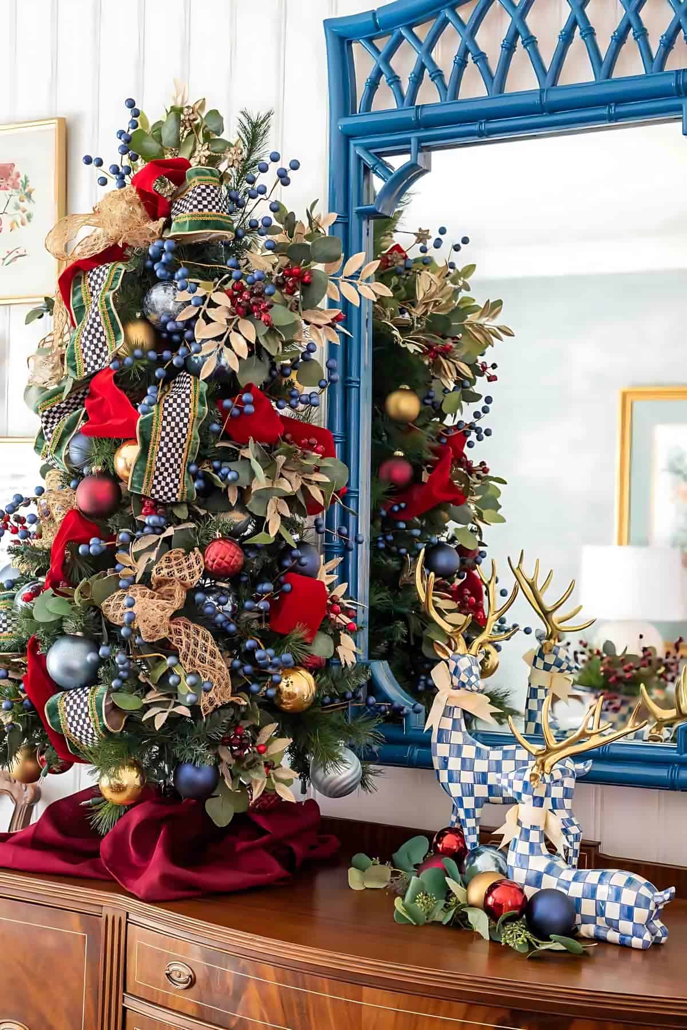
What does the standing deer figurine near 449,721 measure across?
0.7ft
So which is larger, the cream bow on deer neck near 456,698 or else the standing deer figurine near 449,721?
The standing deer figurine
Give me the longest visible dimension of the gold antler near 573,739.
0.5ft
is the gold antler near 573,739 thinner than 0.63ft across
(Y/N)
Y
